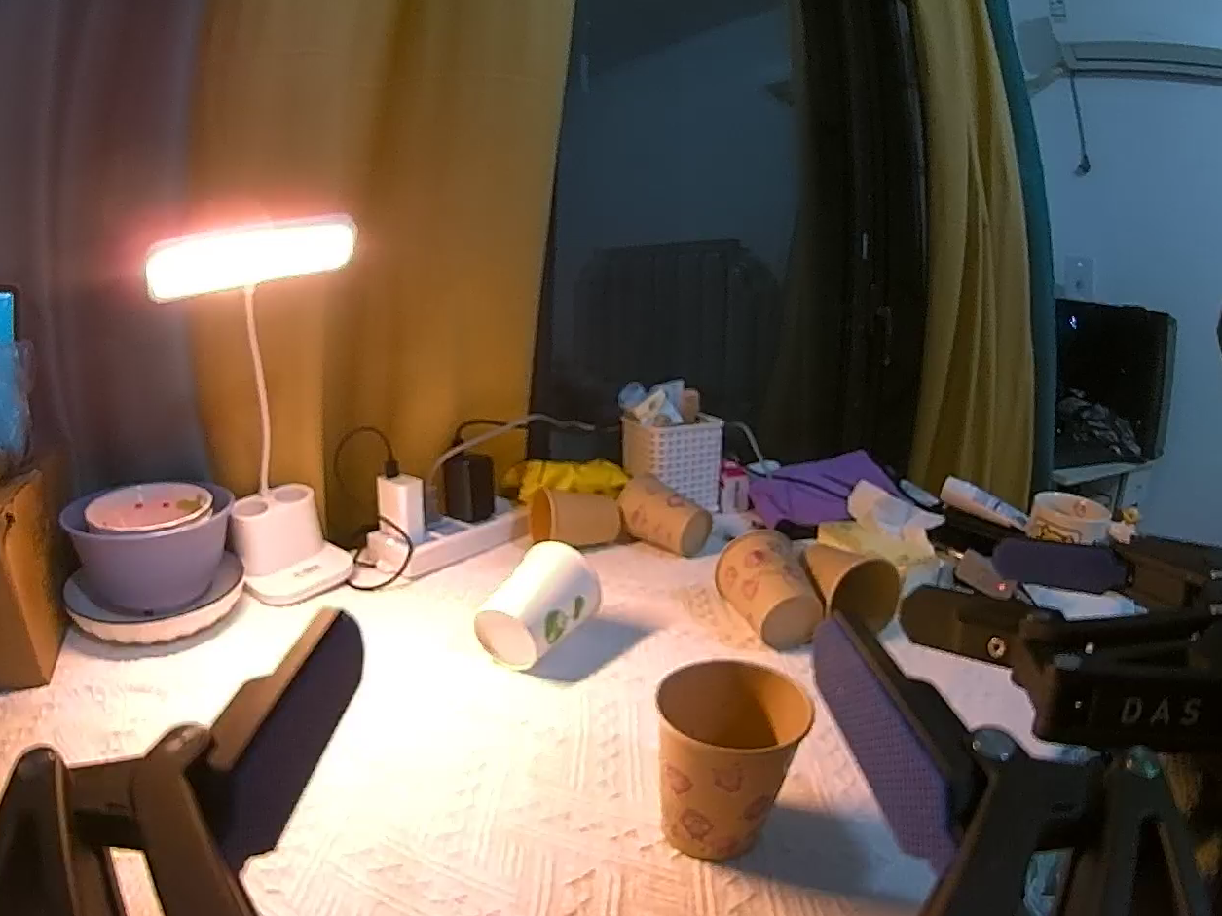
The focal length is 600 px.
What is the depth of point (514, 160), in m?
0.564
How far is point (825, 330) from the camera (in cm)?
126.2
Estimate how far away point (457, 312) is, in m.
0.593
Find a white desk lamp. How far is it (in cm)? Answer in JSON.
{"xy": [276, 531], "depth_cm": 49.9}
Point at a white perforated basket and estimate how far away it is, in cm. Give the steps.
Pixel: (682, 457)
Edge pixels: (623, 457), (719, 463)
Size in the image = √((719 - 623)² + (463 - 457)²) = 96 px
Real size ≈ 11.9 cm
Distance = focal length × real size / size in the image = 600 × 11.9 / 96 = 74.4 cm
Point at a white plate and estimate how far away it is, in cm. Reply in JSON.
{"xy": [119, 628], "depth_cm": 33.9}
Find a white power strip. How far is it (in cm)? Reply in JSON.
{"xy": [449, 540], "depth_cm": 58.5}
